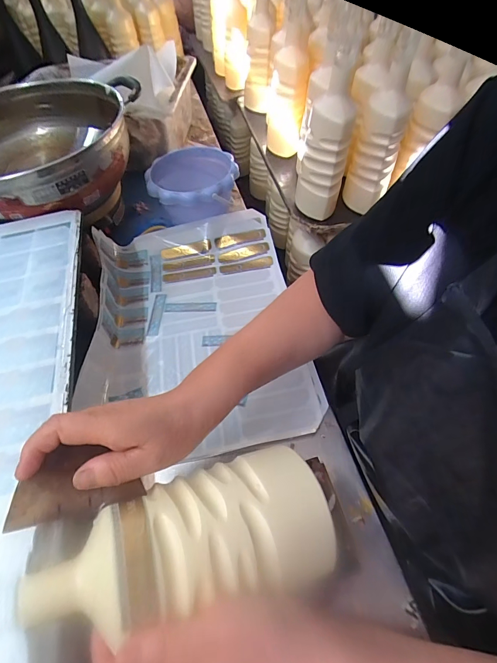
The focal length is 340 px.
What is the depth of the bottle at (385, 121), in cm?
56.7
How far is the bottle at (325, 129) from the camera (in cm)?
55.3
